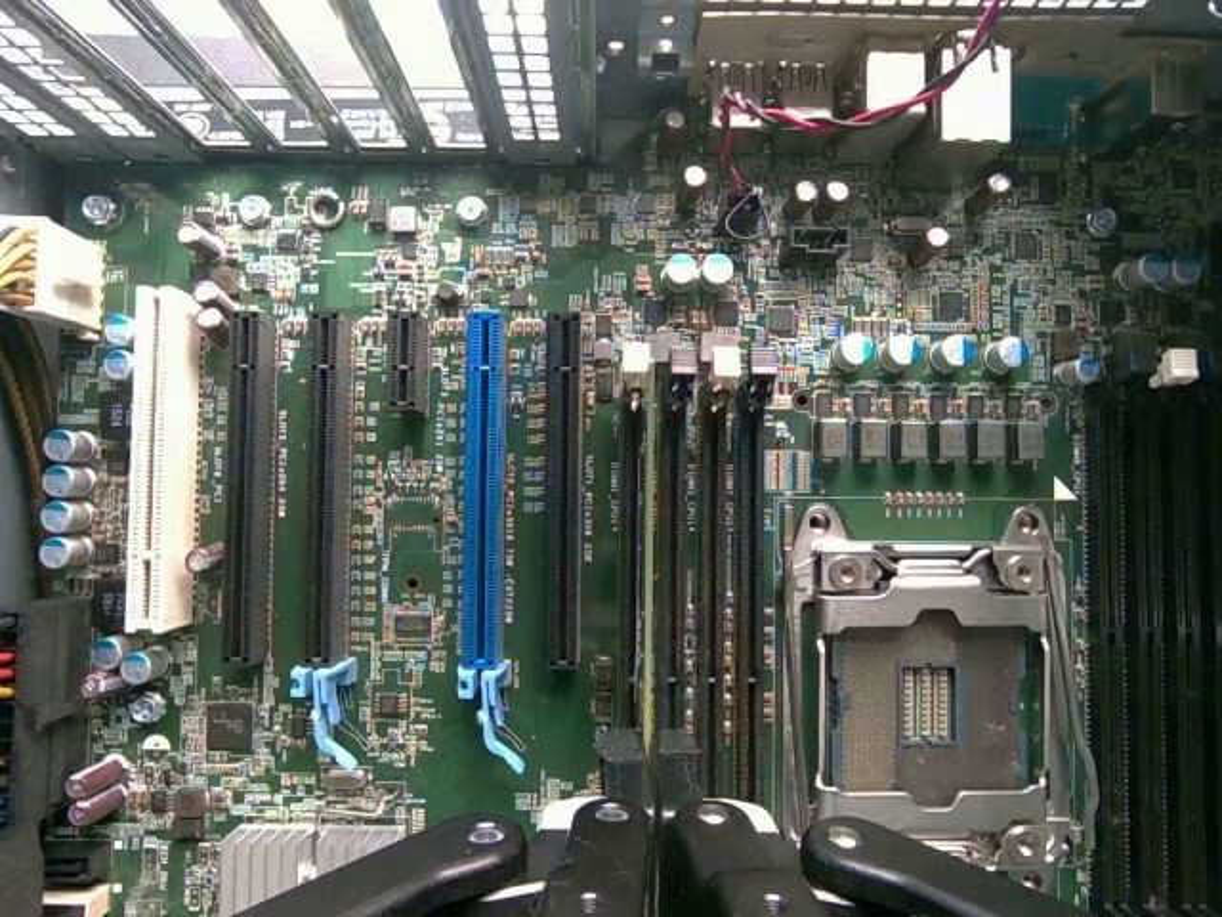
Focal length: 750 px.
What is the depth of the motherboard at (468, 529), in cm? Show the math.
Physical size: about 27.1 cm
Opposite edges: (54, 535), (1087, 521)
Apparent size = sqrt((1087 - 54)^2 + (535 - 521)^2) = 1033 px
Depth = focal length * physical size / apparent size = 750 * 27.1 / 1033 = 19.7 cm
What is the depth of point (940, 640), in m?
0.195
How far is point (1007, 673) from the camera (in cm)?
19.6
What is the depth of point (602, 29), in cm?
17.4
